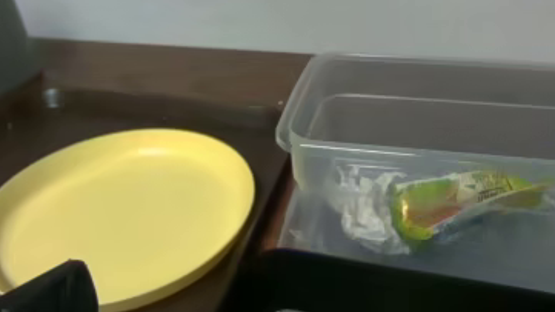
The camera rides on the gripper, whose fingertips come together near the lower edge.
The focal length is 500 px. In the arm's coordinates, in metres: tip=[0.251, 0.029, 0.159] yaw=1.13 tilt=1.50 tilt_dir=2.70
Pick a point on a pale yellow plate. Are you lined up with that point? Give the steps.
Pale yellow plate: pixel (131, 205)
Where the gripper would land if it went straight down: below the picture
Error right in the picture ≈ -0.151 m
Error up in the picture ≈ 0.225 m
Picture right, in the arm's axes = (cos(yaw), sin(yaw)) = (cos(1.13), sin(1.13)) = (0.427, 0.904)
Picture up, in the arm's axes = (-sin(yaw), cos(yaw)) = (-0.904, 0.427)
Move = error right × picture right + error up × picture up = -0.151 × (0.427, 0.904) + 0.225 × (-0.904, 0.427) = (-0.268, -0.040) m
New position = tip + move = (0.251, 0.029) + (-0.268, -0.040) = (-0.017, -0.011) m
Length of the move = √((-0.268)² + (-0.040)²) = 0.271 m
Lined up (within 0.02 m)? 0.271 ≥ 0.02, so no
